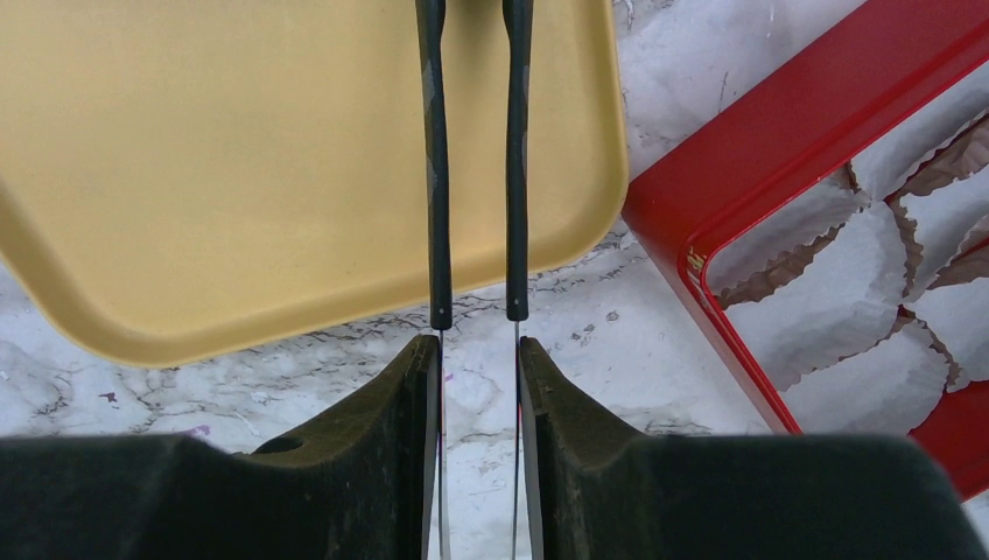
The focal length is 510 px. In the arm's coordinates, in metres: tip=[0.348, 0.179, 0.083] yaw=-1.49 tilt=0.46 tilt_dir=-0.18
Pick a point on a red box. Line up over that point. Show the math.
Red box: pixel (904, 47)
Spot straight below the gripper: (465, 267)
Error right in the picture ≈ 0.135 m
Error up in the picture ≈ 0.079 m
Picture right, in the arm's axes = (cos(yaw), sin(yaw)) = (cos(-1.49), sin(-1.49)) = (0.081, -0.997)
Picture up, in the arm's axes = (-sin(yaw), cos(yaw)) = (0.997, 0.081)
Move = error right × picture right + error up × picture up = 0.135 × (0.081, -0.997) + 0.079 × (0.997, 0.081) = (0.090, -0.128) m
New position = tip + move = (0.348, 0.179) + (0.090, -0.128) = (0.438, 0.051) m
Distance to move = √(0.090² + (-0.128)²) = 0.156 m
Already lined up (within 0.02 m)? 0.156 ≥ 0.02, so no
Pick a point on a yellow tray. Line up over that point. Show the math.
Yellow tray: pixel (215, 168)
Spot straight below the gripper: (465, 267)
Error right in the picture ≈ -0.087 m
Error up in the picture ≈ 0.043 m
Picture right, in the arm's axes = (cos(yaw), sin(yaw)) = (cos(-1.49), sin(-1.49)) = (0.081, -0.997)
Picture up, in the arm's axes = (-sin(yaw), cos(yaw)) = (0.997, 0.081)
Move = error right × picture right + error up × picture up = -0.087 × (0.081, -0.997) + 0.043 × (0.997, 0.081) = (0.036, 0.090) m
New position = tip + move = (0.348, 0.179) + (0.036, 0.090) = (0.384, 0.269) m
Distance to move = √(0.036² + 0.090²) = 0.097 m
Already lined up (within 0.02 m)? 0.097 ≥ 0.02, so no
